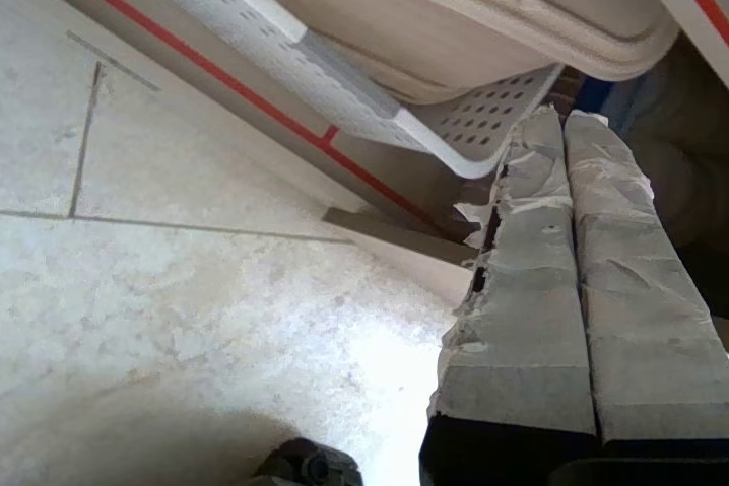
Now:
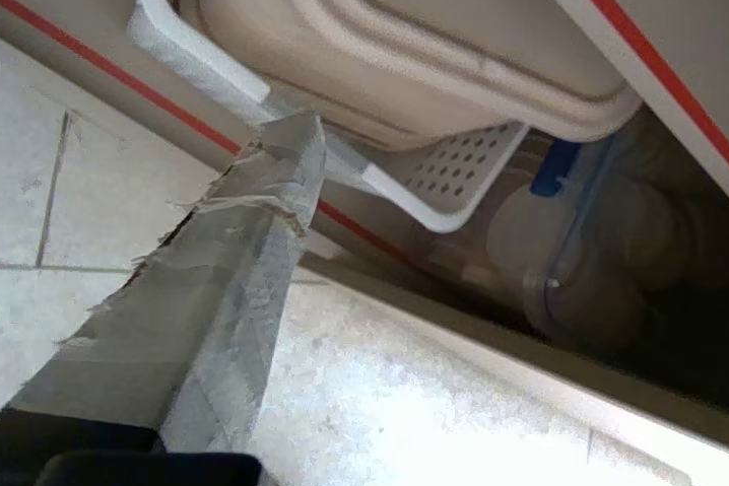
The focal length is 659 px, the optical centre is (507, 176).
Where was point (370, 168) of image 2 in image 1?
[401, 113]
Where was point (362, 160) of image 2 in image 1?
[395, 104]
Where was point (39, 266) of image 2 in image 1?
[72, 216]
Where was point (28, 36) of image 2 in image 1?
out of view
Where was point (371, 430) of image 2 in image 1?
[391, 388]
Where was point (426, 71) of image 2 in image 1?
[466, 3]
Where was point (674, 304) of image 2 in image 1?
[694, 262]
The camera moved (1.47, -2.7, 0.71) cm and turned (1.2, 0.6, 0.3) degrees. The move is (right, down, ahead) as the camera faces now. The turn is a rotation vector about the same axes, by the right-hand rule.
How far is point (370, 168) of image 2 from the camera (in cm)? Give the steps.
Same point in image 1: (401, 113)
Lens distortion: small
Without the rotation = (401, 113) rotated by (-1.2, -0.6, -0.3) degrees = (394, 127)
Shift in y = 127 − 168 = -41 px
Pixels from centre = 127 − 176 = -49 px
Depth = (focal length × move down − pixels from centre × move ahead) / shift = (659 × (-2.7) − (-49) × 0.71) / (-41) = (-1779.3 − (-34.79)) / (-41) = -1744.51 / (-41) = 42.5 cm
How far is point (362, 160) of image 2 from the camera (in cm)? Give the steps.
Same point in image 1: (395, 104)
Lens distortion: small
Without the rotation = (395, 104) rotated by (-1.2, -0.6, -0.3) degrees = (388, 118)
Shift in y = 118 − 160 = -42 px
Pixels from centre = 118 − 176 = -58 px
Depth = (focal length × move down − pixels from centre × move ahead) / shift = (659 × (-2.7) − (-58) × 0.71) / (-42) = (-1779.3 − (-41.18)) / (-42) = -1738.12 / (-42) = 41.4 cm
